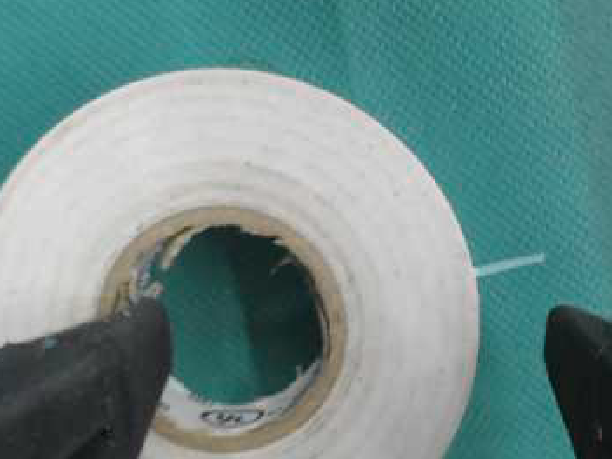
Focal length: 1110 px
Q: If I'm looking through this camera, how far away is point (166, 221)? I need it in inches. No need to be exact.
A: 6 inches
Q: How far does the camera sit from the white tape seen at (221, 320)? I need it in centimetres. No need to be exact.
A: 18 centimetres
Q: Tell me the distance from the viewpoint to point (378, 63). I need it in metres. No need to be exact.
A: 0.18 metres
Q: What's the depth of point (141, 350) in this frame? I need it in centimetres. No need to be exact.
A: 15 centimetres
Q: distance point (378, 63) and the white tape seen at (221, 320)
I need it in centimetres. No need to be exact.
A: 5 centimetres
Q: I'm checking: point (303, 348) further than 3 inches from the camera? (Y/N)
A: Y
